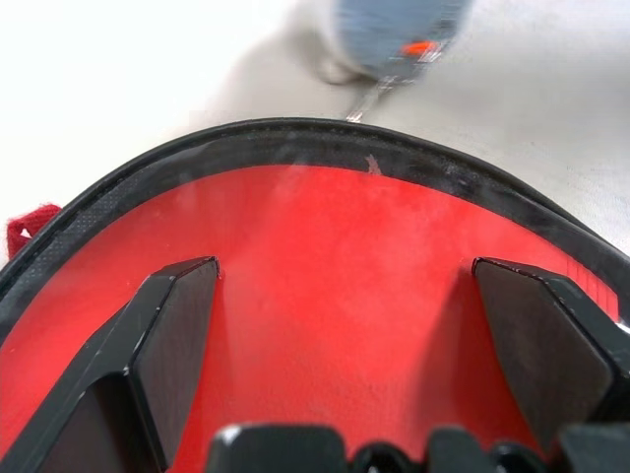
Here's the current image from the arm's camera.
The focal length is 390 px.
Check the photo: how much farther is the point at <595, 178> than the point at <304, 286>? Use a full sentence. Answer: The range offset of the point at <595, 178> beyond the point at <304, 286> is 33 millimetres.
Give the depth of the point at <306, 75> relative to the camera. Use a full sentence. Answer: From the look of it, the point at <306, 75> is 171 millimetres from the camera.
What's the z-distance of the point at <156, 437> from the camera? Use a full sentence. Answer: In camera coordinates, the point at <156, 437> has a depth of 64 millimetres.
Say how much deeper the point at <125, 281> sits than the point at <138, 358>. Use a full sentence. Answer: Compared with the point at <138, 358>, the point at <125, 281> is farther from the lens by 48 millimetres.
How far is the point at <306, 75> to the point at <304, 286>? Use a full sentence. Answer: A straight line from the point at <306, 75> to the point at <304, 286> would be 106 millimetres long.
